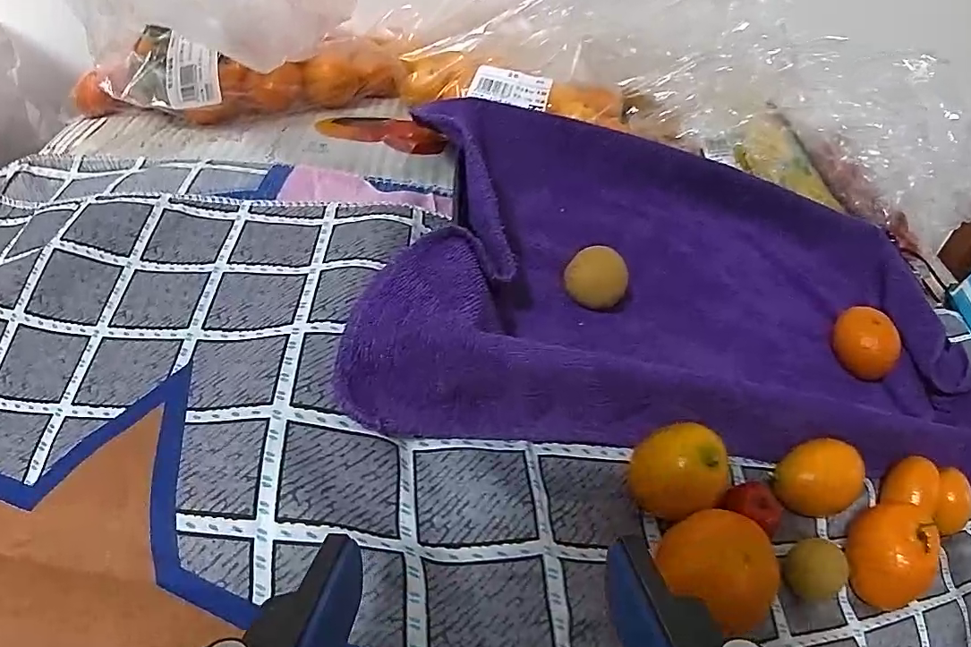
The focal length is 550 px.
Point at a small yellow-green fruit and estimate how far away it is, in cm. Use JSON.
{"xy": [596, 276], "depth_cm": 21.9}
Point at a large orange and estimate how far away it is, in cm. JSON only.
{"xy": [716, 567], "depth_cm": 14.0}
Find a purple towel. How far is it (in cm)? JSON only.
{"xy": [716, 233], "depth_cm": 31.1}
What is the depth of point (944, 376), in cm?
25.3
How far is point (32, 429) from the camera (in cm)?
14.1
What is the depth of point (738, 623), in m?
0.14
